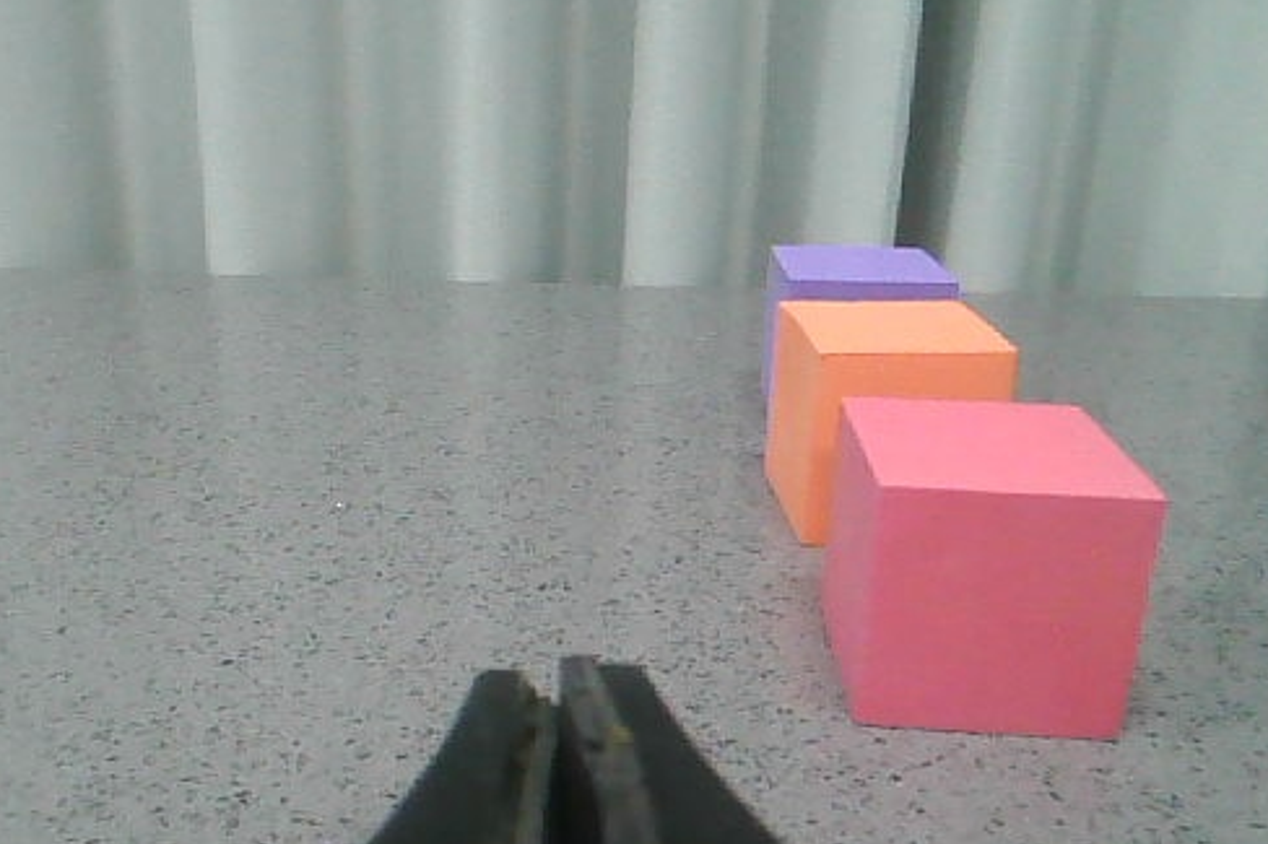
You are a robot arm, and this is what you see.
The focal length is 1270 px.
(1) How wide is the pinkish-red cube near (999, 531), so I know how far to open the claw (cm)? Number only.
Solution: 7.6
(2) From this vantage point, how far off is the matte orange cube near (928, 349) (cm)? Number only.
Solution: 37.3
